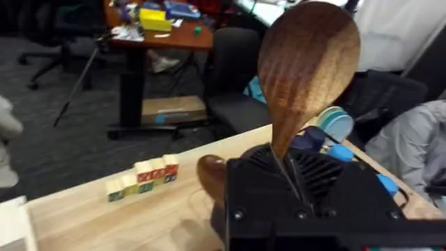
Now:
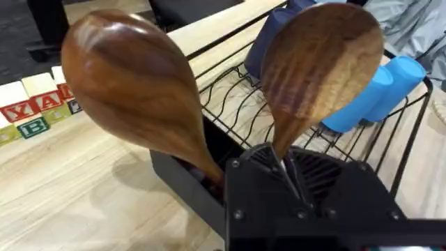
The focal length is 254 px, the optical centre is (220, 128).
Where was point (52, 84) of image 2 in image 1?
[163, 164]
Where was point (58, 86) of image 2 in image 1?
[166, 165]
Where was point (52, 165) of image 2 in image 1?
[151, 211]
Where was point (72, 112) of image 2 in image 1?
[165, 182]
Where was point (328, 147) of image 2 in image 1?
hidden
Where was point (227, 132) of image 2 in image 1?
hidden
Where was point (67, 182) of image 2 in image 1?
[158, 223]
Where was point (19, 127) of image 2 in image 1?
[140, 186]
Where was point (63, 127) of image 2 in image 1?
[159, 190]
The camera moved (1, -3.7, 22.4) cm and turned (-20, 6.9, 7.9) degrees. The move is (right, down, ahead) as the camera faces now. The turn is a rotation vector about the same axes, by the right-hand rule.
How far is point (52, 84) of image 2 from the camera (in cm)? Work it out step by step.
Same point in image 1: (163, 164)
Lens distortion: small
Without the rotation = (163, 164) rotated by (20, -6.9, -7.9) degrees = (129, 84)
Parallax in x = 129 - 52 = 77 px
Pixels from centre = 129 - 220 = -91 px
Depth = (focal length * move right - pixels from centre * move ahead) / parallax = (254 * 1 - (-91) * 22.4) / 77 = (254 - (-2038.4)) / 77 = 2292.4 / 77 = 29.8 cm
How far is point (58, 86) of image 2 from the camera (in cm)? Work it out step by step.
Same point in image 1: (166, 165)
Lens distortion: small
Without the rotation = (166, 165) rotated by (20, -6.9, -7.9) degrees = (132, 85)
Parallax in x = 132 - 58 = 74 px
Pixels from centre = 132 - 220 = -88 px
Depth = (focal length * move right - pixels from centre * move ahead) / parallax = (254 * 1 - (-88) * 22.4) / 74 = (254 - (-1971.2)) / 74 = 2225.2 / 74 = 30.1 cm
